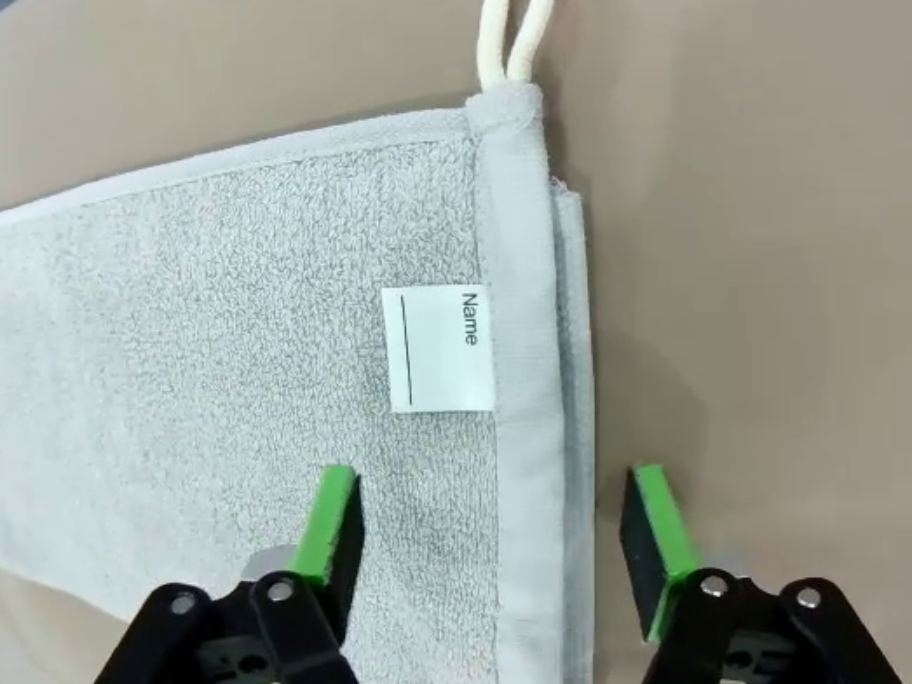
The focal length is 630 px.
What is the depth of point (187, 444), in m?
0.200
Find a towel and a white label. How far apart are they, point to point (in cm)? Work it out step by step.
Towel: at (152, 348), depth ≈ 19.4 cm
White label: at (440, 325), depth ≈ 15.6 cm
Gap in the image plane ≈ 10.0 cm
Depth gap = 19.4 - 15.6 = 3.8 cm
Straight-line distance = √(gap in the image plane² + depth gap²) = √(10.0² + 3.8²) = 10.7 cm
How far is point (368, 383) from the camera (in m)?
0.168
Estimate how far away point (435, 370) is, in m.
0.160
